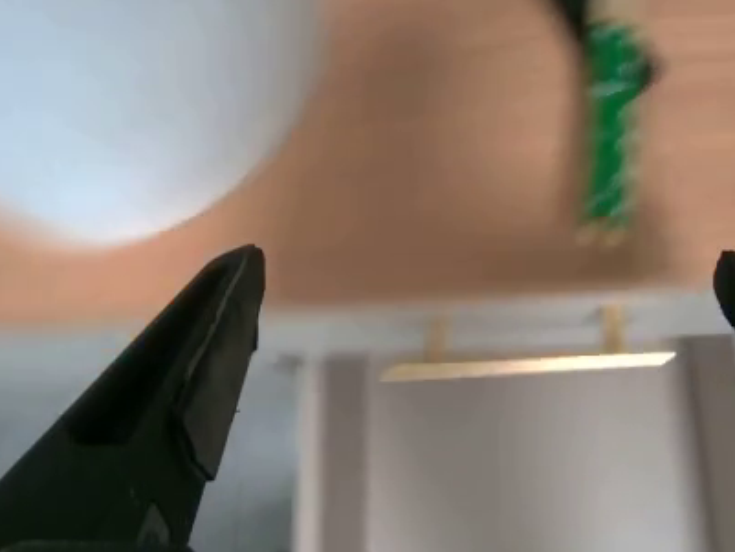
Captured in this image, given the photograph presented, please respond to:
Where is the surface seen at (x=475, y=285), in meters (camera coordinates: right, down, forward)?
(0.041, 0.004, 0.222)

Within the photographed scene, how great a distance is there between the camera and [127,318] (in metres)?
0.261

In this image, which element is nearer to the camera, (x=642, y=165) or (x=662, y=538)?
(x=642, y=165)

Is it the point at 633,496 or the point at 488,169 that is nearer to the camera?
the point at 488,169

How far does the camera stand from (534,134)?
230mm

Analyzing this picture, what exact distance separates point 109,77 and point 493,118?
0.135 meters

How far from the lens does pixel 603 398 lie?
563 millimetres

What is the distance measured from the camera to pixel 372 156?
24.3cm

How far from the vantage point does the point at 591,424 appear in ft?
1.837

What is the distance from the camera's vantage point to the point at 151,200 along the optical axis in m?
0.238

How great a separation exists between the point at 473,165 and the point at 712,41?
108 mm

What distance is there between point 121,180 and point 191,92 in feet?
0.158

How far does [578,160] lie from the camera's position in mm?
223

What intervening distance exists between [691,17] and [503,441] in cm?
44.2

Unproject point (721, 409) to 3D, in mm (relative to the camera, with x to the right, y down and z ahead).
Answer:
(302, 115, 472)

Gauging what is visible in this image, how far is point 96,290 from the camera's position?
0.864 ft
